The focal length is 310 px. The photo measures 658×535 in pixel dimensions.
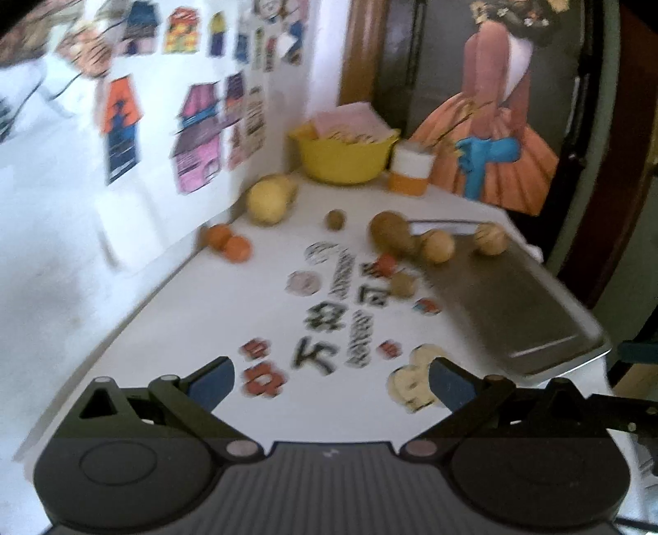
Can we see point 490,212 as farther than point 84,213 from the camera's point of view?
Yes

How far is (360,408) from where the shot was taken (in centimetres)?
19.7

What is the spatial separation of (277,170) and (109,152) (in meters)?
0.393

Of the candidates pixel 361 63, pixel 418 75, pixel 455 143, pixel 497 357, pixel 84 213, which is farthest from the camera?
pixel 455 143

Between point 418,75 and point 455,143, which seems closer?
point 418,75

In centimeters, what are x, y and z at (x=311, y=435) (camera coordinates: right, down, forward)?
(-1.3, 9.7, 17.6)

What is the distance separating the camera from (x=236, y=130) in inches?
12.58

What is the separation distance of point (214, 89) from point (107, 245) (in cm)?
18.6

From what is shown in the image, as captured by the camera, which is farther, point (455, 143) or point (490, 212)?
point (455, 143)

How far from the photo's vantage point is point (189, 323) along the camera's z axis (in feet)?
0.781

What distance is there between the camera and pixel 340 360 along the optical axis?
0.232m

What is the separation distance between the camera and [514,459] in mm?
47

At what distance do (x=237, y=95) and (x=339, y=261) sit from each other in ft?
0.769

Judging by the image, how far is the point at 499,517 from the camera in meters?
0.034

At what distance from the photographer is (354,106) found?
0.550 meters

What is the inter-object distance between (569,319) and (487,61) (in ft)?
2.742

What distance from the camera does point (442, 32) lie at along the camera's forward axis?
2.051 feet

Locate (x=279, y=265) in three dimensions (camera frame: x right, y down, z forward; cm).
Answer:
(-5.6, -1.8, 32.9)

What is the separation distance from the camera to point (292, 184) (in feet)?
1.422

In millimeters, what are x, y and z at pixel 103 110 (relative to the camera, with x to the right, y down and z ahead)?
(-159, -120, 141)

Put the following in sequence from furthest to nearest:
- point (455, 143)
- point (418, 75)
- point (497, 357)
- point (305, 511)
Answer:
point (455, 143) → point (418, 75) → point (497, 357) → point (305, 511)

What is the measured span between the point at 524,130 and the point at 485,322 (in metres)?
0.881

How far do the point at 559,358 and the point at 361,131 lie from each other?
503 millimetres
